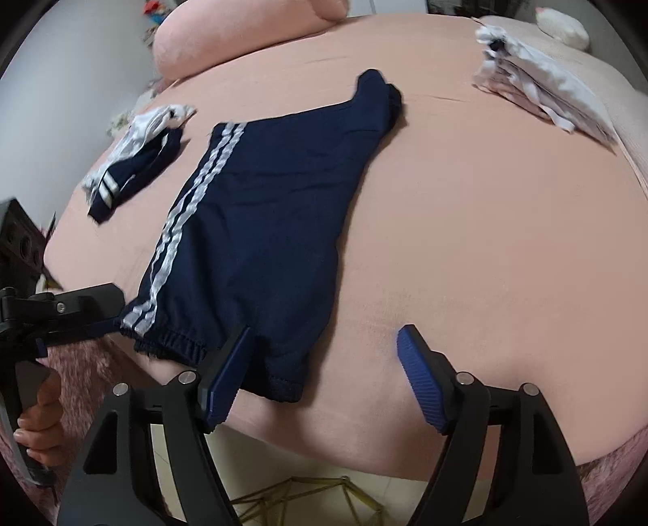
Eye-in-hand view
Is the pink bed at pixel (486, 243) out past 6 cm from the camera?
yes
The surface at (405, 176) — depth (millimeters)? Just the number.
180
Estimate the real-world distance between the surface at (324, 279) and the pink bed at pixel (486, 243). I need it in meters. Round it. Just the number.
0.11
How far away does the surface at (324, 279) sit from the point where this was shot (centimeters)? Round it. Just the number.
14
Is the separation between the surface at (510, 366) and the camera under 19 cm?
yes
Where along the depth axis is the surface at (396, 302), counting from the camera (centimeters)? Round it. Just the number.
14
